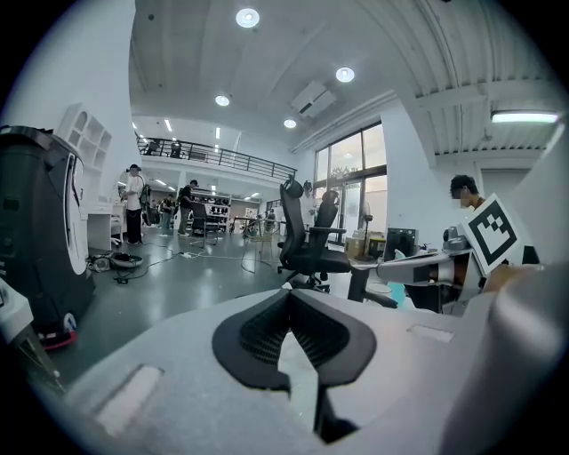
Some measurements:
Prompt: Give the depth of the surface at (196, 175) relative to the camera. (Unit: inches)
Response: Approximately 182.9 in

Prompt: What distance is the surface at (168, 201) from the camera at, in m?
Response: Approximately 4.187 m

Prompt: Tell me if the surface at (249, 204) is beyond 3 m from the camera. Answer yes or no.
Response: Yes

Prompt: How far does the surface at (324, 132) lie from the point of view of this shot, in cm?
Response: Approximately 479.2 cm

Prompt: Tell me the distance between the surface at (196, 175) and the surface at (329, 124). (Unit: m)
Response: Approximately 5.548 m

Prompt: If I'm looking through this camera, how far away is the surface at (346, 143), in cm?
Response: Approximately 463.0 cm

